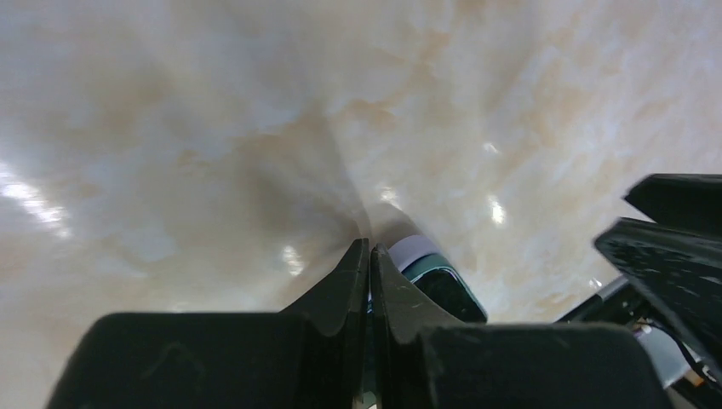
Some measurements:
> Need depth of pixel (88, 50) from the camera. Tell me briefly.
Roughly 8.5 centimetres from the viewpoint.
> Need depth of pixel (323, 62) from the camera. Tell me briefly.
Roughly 11.1 centimetres from the viewpoint.
> Need depth of pixel (226, 225) from the camera. Tell me briefly.
Roughly 12.5 centimetres from the viewpoint.
> Need depth of pixel (200, 42) from the camera. Tell me briefly.
Roughly 9.5 centimetres from the viewpoint.
